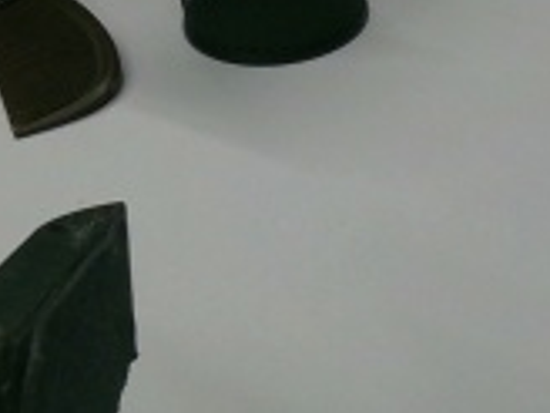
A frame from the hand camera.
* **measured depth of the surface at <223, 18>:** 29.3 cm
* **the surface at <283, 152> camera distance:** 25.8 cm
* **dist the surface at <320, 300> to the surface at <337, 256>:** 1.7 cm
* **distance camera to the surface at <236, 411>:** 18.4 cm
* **the surface at <347, 41> rearward offset from the surface at <320, 300>:** 10.0 cm
* **dist the surface at <417, 297> to the surface at <223, 18>:** 14.8 cm
* **real distance the surface at <347, 41> to the surface at <283, 152>:** 7.6 cm
